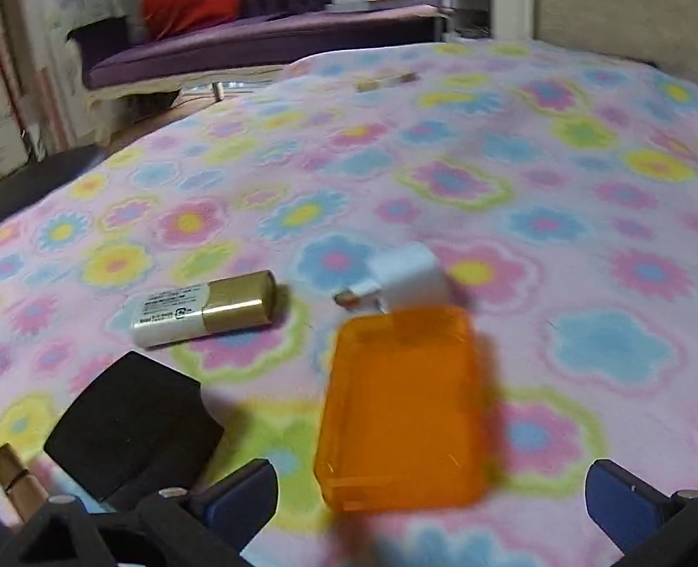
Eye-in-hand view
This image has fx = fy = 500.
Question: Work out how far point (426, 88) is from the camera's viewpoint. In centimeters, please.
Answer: The camera is 53.8 centimeters from point (426, 88).

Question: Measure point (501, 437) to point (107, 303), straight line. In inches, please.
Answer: I'd say 10.4 inches.

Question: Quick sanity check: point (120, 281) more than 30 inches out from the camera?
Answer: No.

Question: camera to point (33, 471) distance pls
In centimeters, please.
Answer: Point (33, 471) sits about 20.7 centimeters away.

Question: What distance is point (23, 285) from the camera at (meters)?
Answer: I'd estimate 0.388 meters.

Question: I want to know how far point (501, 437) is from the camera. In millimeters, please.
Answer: It's about 180 millimeters away.

